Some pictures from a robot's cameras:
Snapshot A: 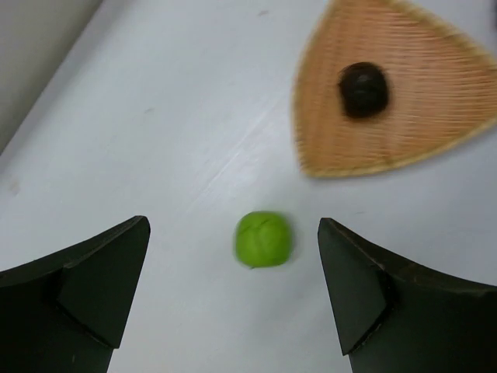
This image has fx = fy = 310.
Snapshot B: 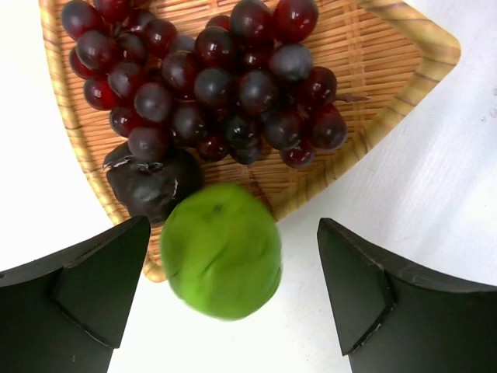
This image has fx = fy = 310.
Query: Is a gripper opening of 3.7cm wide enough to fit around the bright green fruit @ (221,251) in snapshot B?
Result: no
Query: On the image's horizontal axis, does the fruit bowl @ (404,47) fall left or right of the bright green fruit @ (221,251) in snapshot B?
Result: right
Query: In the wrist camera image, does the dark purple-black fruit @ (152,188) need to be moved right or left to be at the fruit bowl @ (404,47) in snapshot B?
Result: right
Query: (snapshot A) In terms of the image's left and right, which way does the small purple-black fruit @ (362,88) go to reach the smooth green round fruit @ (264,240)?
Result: left
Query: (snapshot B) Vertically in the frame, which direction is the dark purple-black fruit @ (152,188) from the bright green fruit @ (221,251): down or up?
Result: up
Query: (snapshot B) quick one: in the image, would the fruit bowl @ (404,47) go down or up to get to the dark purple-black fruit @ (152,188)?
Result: down
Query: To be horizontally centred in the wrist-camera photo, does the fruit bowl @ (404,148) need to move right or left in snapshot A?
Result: left
